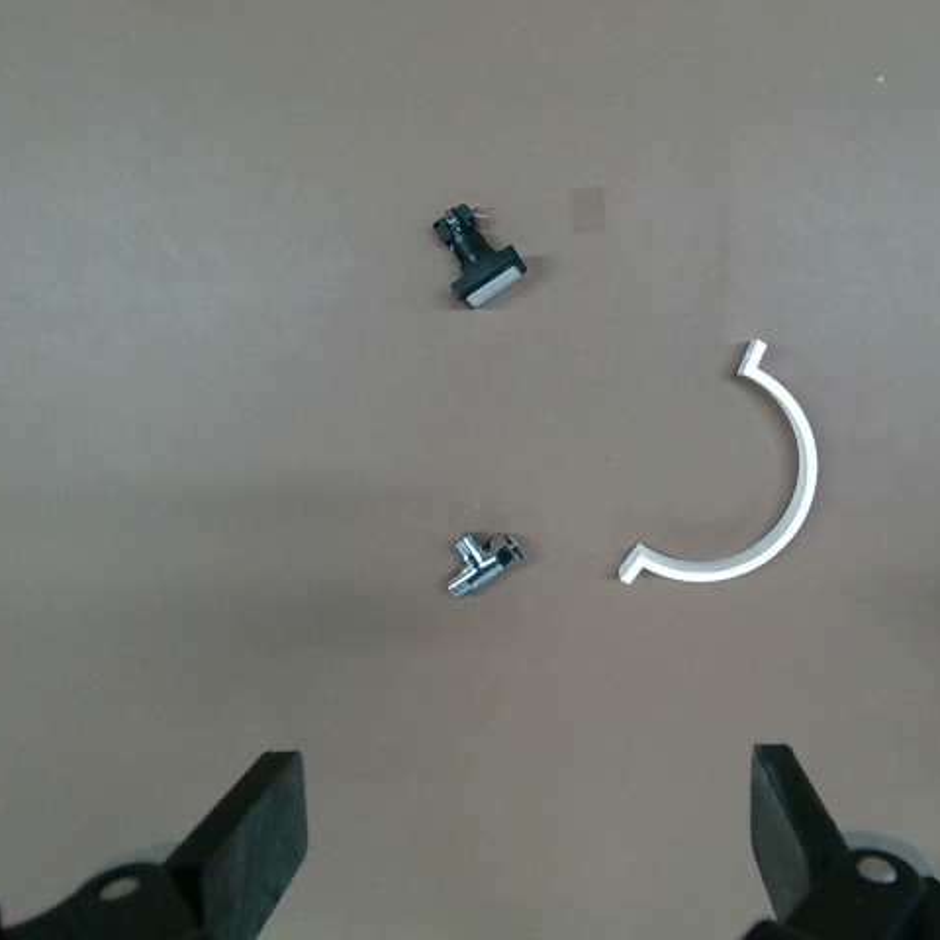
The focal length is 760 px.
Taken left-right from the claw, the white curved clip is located six centimetres right.
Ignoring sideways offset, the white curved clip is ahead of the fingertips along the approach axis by thirty-eight centimetres.
